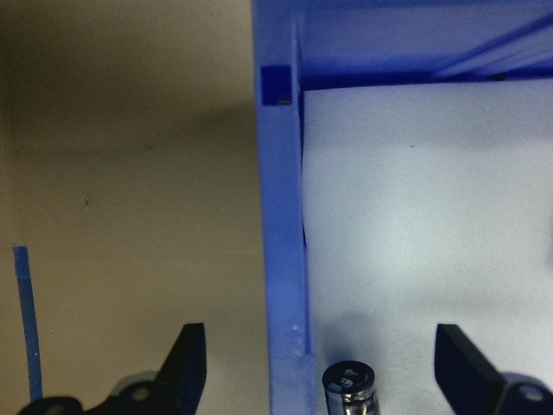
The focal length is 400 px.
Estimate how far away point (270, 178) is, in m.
0.112
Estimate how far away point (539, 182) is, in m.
0.223
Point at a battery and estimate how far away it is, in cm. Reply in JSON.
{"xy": [351, 384], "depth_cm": 22.2}
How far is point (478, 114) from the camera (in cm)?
21.9
